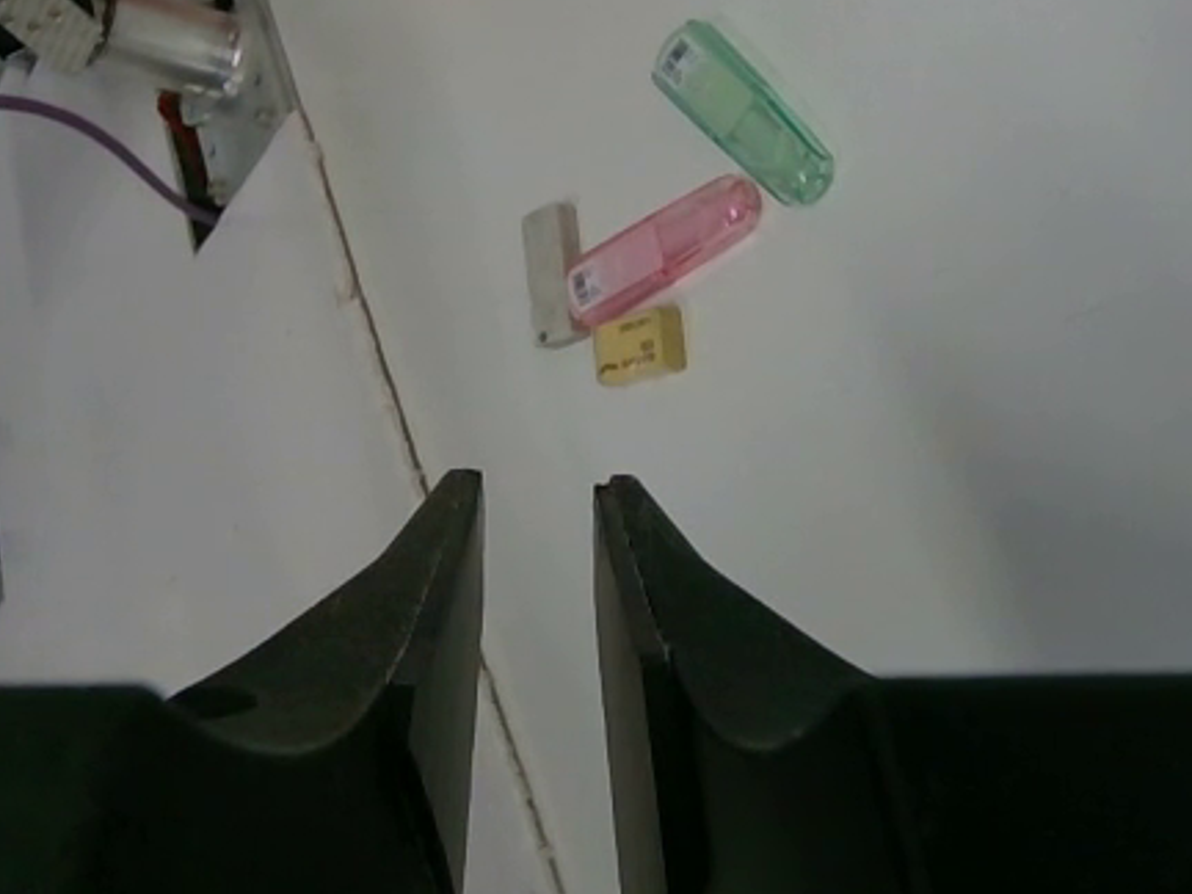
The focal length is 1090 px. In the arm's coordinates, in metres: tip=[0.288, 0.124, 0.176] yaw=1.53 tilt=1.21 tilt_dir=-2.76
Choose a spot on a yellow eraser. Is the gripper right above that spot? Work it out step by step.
Yellow eraser: pixel (641, 346)
Going straight down, the gripper lands at: (1090, 511)
Gap right in the image ≈ -0.145 m
Gap up in the image ≈ 0.061 m
Image right, in the arm's axes = (cos(yaw), sin(yaw)) = (cos(1.53), sin(1.53)) = (0.041, 0.999)
Image up, in the arm's axes = (-sin(yaw), cos(yaw)) = (-0.999, 0.041)
Move = gap right × image right + gap up × image up = -0.145 × (0.041, 0.999) + 0.061 × (-0.999, 0.041) = (-0.067, -0.142) m
Goal = tip + move = (0.288, 0.124) + (-0.067, -0.142) = (0.221, -0.018) m
Length of the move = √((-0.067)² + (-0.142)²) = 0.157 m
Lined up (within 0.02 m)? 0.157 ≥ 0.02, so no
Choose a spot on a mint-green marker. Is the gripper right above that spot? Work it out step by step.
Mint-green marker: pixel (704, 75)
Going straight down, the gripper lands at: (1090, 511)
Gap right in the image ≈ -0.110 m
Gap up in the image ≈ 0.151 m
Image right, in the arm's axes = (cos(yaw), sin(yaw)) = (cos(1.53), sin(1.53)) = (0.041, 0.999)
Image up, in the arm's axes = (-sin(yaw), cos(yaw)) = (-0.999, 0.041)
Move = gap right × image right + gap up × image up = -0.110 × (0.041, 0.999) + 0.151 × (-0.999, 0.041) = (-0.155, -0.104) m
Goal = tip + move = (0.288, 0.124) + (-0.155, -0.104) = (0.133, 0.020) m
Length of the move = √((-0.155)² + (-0.104)²) = 0.187 m
Lined up (within 0.02 m)? 0.187 ≥ 0.02, so no
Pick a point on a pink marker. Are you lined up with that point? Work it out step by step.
Pink marker: pixel (636, 263)
Going straight down, the gripper lands at: (1090, 511)
Gap right in the image ≈ -0.145 m
Gap up in the image ≈ 0.090 m
Image right, in the arm's axes = (cos(yaw), sin(yaw)) = (cos(1.53), sin(1.53)) = (0.041, 0.999)
Image up, in the arm's axes = (-sin(yaw), cos(yaw)) = (-0.999, 0.041)
Move = gap right × image right + gap up × image up = -0.145 × (0.041, 0.999) + 0.090 × (-0.999, 0.041) = (-0.096, -0.141) m
Goal = tip + move = (0.288, 0.124) + (-0.096, -0.141) = (0.192, -0.017) m
Length of the move = √((-0.096)² + (-0.141)²) = 0.171 m
Lined up (within 0.02 m)? 0.171 ≥ 0.02, so no
